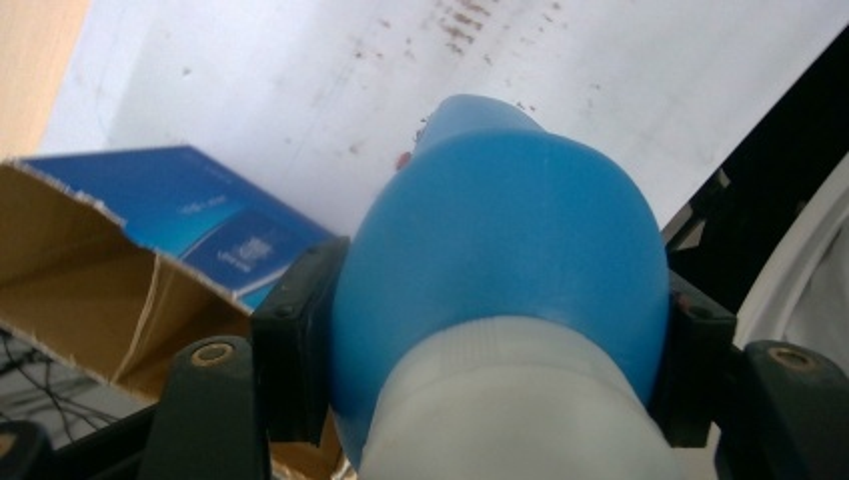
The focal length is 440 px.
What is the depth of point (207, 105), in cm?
37.4
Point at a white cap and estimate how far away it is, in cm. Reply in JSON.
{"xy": [507, 405], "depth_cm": 4.7}
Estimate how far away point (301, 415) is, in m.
0.073
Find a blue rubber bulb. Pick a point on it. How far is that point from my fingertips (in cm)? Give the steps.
Where the fingertips would meet: pixel (464, 265), depth: about 11.2 cm
Blue rubber bulb: pixel (507, 231), depth: about 6.8 cm
Forward = object depth - fingertip depth = 6.8 - 11.2 = -4.4 cm
Right of the fingertips: about 0.2 cm
Down from the fingertips: about -0.8 cm
Distance = sqrt(forward^2 + right^2 + down^2) = sqrt((-4.4)^2 + 0.2^2 + (-0.8)^2) = 4.5 cm
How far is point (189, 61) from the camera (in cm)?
36.5
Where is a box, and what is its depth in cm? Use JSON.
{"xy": [151, 245], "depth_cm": 23.7}
